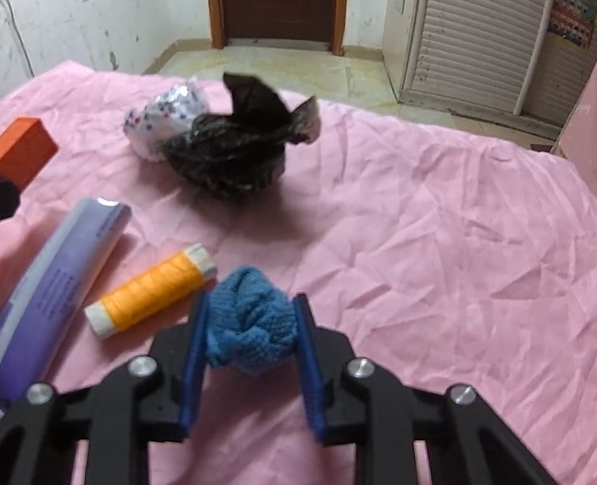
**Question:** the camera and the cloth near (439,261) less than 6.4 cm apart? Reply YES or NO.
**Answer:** NO.

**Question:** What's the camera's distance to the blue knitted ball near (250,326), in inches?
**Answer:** 3.9

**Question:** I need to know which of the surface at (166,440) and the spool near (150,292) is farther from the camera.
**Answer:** spool near (150,292)

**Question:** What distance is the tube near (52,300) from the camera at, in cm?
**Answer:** 11.3

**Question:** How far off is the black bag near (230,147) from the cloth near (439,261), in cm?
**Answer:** 10.9

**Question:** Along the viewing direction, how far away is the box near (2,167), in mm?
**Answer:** 111

